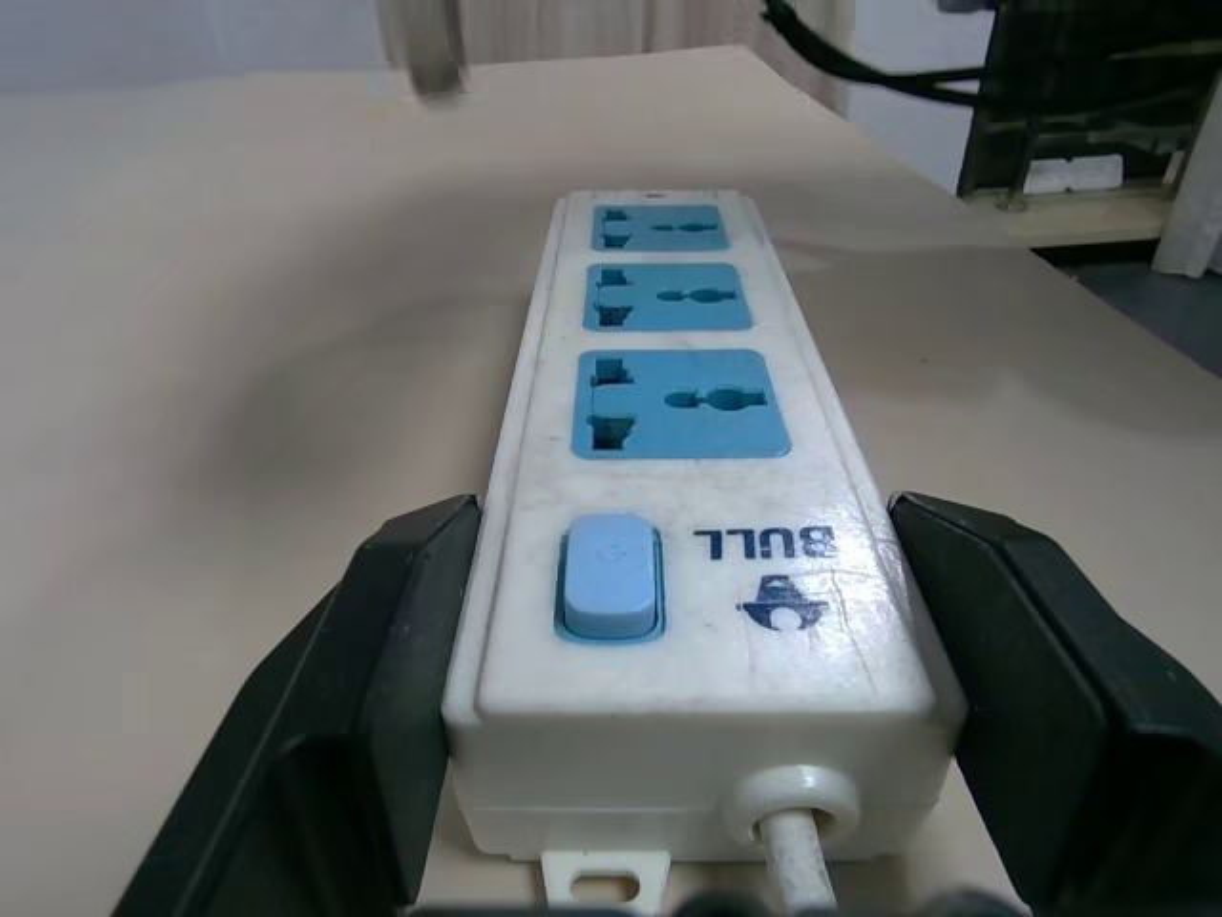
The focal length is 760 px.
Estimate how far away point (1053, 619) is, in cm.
6.8
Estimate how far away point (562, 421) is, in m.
0.12
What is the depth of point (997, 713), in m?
0.07
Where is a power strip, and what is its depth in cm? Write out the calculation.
Location: (701, 556)
Edge pixels: (487, 506), (922, 601)
Span in the image = √((922 − 487)² + (601 − 506)²) = 445 px
Real span ≈ 5.6 cm
Distance = focal length × real span ÷ span in the image = 760 × 5.6 ÷ 445 = 9.6 cm
